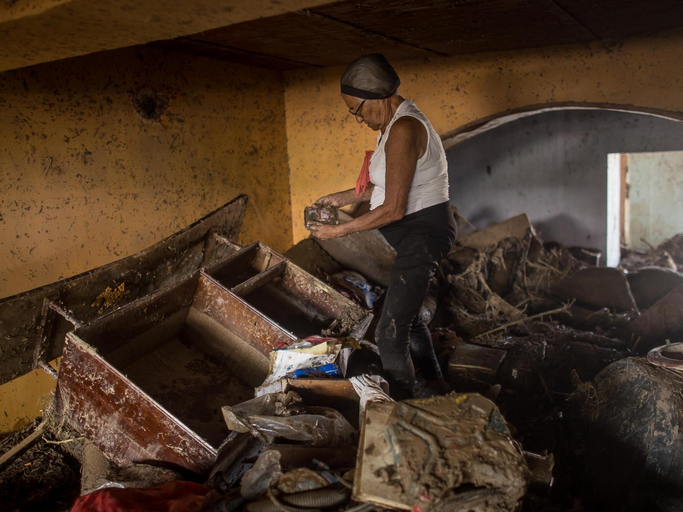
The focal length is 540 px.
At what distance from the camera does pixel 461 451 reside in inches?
66.8

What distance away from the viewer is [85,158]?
3.58 m

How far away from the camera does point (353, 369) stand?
300 centimetres

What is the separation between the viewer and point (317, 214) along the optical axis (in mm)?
2939

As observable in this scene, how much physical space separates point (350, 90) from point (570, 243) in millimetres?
4849

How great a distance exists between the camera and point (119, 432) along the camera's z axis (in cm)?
235

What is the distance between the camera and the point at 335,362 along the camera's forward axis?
8.47 feet

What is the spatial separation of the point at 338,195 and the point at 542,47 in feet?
6.61

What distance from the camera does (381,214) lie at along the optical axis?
251 centimetres

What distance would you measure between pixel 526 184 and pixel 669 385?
4612mm

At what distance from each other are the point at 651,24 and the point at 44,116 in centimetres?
376

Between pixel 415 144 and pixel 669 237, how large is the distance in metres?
6.97

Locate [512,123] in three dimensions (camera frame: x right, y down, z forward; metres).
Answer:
(2.05, -1.60, 6.58)

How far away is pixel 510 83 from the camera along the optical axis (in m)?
4.11

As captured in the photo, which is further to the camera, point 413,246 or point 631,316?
point 631,316

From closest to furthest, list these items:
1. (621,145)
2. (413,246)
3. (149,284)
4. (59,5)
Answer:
(59,5) → (413,246) → (149,284) → (621,145)

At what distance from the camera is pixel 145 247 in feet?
13.3

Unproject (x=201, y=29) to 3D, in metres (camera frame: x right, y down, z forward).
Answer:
(-0.49, -0.79, 1.86)

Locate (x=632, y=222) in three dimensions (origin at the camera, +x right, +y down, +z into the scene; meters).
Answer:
(4.33, -0.50, 8.18)

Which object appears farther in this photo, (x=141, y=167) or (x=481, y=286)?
(x=481, y=286)

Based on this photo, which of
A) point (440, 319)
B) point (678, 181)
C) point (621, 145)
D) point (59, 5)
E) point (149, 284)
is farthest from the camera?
point (678, 181)

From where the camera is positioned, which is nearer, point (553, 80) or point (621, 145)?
point (553, 80)

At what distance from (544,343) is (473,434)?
103 inches
